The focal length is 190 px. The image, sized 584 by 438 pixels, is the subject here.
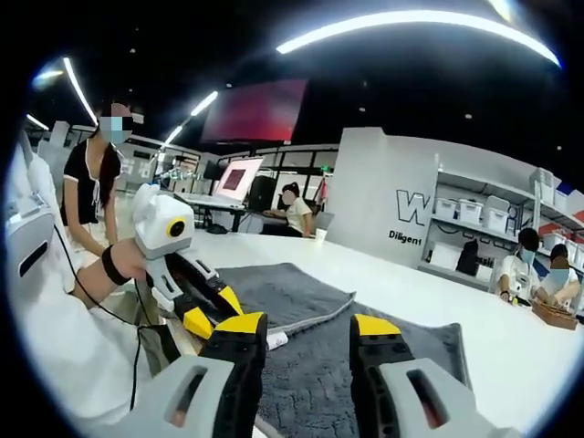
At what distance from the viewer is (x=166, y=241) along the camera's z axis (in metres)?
0.189

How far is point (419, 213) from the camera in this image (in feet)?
8.028

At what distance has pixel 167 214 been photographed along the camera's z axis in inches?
7.03

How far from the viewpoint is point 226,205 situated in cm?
73.2

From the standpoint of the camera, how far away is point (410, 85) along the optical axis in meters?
1.564

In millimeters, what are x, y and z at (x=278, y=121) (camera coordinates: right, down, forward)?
(-104, -453, 728)

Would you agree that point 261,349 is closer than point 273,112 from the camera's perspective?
Yes

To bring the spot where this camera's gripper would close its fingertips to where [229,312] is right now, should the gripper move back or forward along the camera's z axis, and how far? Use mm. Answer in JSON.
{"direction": "forward", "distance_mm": 87}

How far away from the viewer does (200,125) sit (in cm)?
379.8

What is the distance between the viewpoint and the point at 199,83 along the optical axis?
7.168 feet

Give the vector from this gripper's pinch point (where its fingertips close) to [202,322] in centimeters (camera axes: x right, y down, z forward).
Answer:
(-12.0, 4.6, 4.0)

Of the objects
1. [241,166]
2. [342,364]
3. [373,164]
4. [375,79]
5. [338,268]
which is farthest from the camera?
[373,164]

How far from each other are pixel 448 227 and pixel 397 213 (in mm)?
829

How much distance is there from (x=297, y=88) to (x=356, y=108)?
229.2cm

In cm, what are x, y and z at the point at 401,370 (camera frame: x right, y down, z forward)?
(3.4, 5.0, 4.7)

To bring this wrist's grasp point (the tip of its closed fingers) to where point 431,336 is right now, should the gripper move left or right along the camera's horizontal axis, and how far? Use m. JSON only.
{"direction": "right", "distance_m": 0.231}

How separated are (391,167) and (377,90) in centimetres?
123.3

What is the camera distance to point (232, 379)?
0.046 metres

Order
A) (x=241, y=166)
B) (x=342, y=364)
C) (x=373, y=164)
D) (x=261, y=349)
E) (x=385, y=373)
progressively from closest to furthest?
(x=385, y=373) < (x=261, y=349) < (x=342, y=364) < (x=241, y=166) < (x=373, y=164)

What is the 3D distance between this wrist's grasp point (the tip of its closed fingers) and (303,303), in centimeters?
22.1

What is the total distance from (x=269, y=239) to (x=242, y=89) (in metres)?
0.826

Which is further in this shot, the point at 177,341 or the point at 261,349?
the point at 177,341

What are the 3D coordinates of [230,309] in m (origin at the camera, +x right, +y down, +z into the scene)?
(-0.091, 0.102, 0.213)

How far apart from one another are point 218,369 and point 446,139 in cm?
339.8

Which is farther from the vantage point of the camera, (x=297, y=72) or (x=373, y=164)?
(x=373, y=164)

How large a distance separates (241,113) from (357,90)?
2.057 m

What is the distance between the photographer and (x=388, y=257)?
8.796 feet
